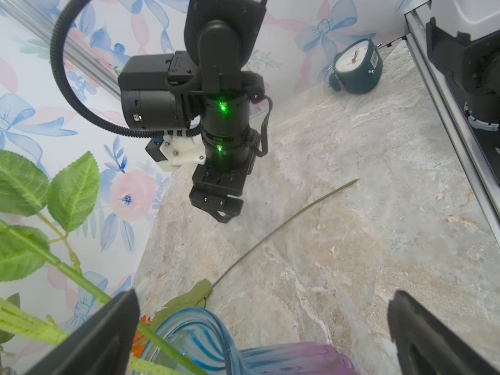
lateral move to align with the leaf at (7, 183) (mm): 169 left
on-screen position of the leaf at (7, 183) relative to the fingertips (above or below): above
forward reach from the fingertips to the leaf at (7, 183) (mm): 84
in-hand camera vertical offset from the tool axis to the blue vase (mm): 101 down
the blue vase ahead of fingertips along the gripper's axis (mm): 51
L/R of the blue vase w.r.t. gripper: left
